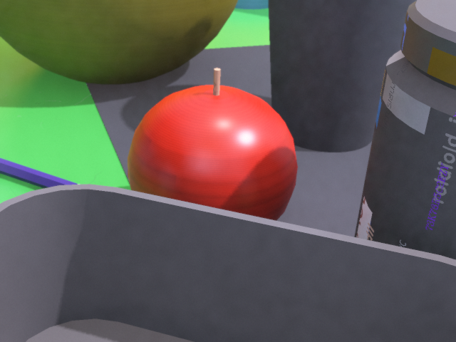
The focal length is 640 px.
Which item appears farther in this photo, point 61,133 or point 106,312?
point 61,133

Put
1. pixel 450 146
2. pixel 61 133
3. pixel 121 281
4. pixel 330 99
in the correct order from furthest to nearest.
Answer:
pixel 61 133 → pixel 330 99 → pixel 121 281 → pixel 450 146

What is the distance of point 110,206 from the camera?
7.72 inches

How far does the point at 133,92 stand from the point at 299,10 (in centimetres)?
13.7

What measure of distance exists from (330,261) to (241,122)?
7.1 cm

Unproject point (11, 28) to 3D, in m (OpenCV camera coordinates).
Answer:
(-0.124, -0.081, 0.364)

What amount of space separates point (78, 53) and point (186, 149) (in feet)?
0.538

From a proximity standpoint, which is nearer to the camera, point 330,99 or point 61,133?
point 330,99

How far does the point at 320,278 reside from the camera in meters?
0.186

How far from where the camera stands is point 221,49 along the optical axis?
19.08 inches

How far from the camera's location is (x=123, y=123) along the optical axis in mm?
363

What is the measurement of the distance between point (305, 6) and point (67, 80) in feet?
0.598

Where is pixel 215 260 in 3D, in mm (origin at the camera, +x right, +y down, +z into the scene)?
(-4, 27, 194)

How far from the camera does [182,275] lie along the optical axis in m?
0.201

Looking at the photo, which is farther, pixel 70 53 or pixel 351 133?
pixel 70 53

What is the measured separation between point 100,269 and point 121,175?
10.9cm

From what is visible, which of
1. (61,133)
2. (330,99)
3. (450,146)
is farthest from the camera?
(61,133)

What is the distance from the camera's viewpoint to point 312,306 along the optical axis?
191 millimetres

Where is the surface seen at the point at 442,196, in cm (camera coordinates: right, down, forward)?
(6.1, 0.7, 18.0)

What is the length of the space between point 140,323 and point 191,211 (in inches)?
2.04

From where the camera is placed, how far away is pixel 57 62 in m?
0.377

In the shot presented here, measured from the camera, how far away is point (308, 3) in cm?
30.2

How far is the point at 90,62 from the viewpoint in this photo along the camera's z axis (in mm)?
370
